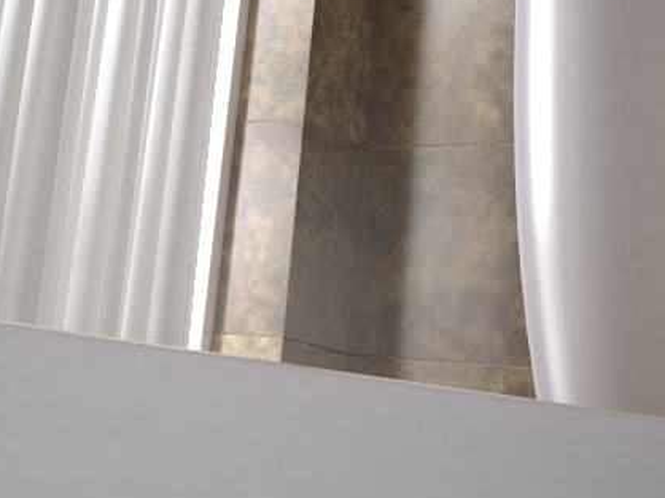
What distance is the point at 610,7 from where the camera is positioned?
1.82 metres

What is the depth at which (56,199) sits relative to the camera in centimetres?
174

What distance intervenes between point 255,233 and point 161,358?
6.12 feet

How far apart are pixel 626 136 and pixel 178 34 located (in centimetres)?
63

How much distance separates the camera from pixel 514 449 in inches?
20.2

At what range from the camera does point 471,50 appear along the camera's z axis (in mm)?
2424

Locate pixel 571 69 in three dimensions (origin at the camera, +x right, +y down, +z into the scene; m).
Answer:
(0.31, -0.24, 1.85)

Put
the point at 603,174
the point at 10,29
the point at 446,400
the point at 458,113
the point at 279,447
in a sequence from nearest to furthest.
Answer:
the point at 279,447, the point at 446,400, the point at 10,29, the point at 603,174, the point at 458,113

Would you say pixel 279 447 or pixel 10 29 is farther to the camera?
pixel 10 29

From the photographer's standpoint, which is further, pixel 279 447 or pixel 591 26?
pixel 591 26

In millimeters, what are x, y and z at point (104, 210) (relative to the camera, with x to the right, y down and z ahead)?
(-299, -48, 1820)

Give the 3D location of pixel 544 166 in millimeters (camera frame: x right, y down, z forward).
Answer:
(278, -113, 1875)

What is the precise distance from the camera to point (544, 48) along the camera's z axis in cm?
189

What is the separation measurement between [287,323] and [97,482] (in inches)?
73.1

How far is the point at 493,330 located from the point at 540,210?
0.48 m

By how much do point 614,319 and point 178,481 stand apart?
4.55ft

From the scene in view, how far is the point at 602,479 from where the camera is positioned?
52cm

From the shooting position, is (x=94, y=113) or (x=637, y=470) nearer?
(x=637, y=470)

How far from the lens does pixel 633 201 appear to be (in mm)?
1777

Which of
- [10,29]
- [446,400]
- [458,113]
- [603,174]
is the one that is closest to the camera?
[446,400]

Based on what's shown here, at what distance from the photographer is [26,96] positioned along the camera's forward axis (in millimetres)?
1693

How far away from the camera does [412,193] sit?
8.00 feet
